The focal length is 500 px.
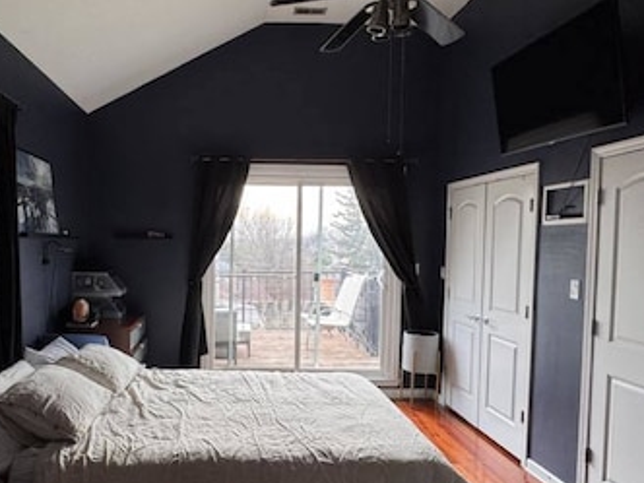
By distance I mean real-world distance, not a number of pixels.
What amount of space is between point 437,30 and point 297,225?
2434 mm

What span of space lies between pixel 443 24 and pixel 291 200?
2.43m

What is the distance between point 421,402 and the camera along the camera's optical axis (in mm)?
4722

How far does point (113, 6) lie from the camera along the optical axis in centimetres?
280

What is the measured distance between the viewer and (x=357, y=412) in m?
2.40

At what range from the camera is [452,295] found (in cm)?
452

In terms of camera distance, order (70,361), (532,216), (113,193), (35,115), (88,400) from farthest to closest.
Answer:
1. (113,193)
2. (532,216)
3. (35,115)
4. (70,361)
5. (88,400)

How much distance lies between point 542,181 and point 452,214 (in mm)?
1146

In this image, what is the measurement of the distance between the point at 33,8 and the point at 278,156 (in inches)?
94.4

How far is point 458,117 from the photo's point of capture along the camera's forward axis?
446 centimetres

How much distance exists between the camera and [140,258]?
429 cm

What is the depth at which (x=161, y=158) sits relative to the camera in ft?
14.1

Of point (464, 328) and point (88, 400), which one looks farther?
point (464, 328)

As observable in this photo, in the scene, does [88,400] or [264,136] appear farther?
[264,136]

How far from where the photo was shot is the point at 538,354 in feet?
11.3

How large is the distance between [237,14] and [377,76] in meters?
1.39

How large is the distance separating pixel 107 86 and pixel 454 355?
3.63 metres

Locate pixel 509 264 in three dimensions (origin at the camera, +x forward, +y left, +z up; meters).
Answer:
(3.76, -1.25, -0.17)

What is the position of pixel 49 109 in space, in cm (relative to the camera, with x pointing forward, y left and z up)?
(321, 190, 92)

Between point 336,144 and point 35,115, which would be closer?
point 35,115

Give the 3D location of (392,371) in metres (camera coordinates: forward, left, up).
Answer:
(4.80, -0.61, -1.23)

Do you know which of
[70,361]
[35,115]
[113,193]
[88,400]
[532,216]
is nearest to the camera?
[88,400]

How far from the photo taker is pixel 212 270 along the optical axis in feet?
14.7
